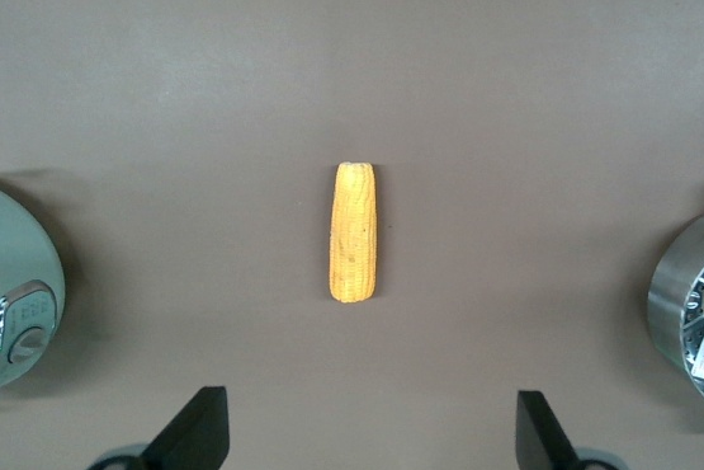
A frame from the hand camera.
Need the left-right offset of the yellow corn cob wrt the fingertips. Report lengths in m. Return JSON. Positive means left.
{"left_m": 0.045}

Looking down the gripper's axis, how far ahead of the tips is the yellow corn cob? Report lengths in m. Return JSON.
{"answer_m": 0.361}

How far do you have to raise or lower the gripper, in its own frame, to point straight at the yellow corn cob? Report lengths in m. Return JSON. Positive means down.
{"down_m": -0.010}

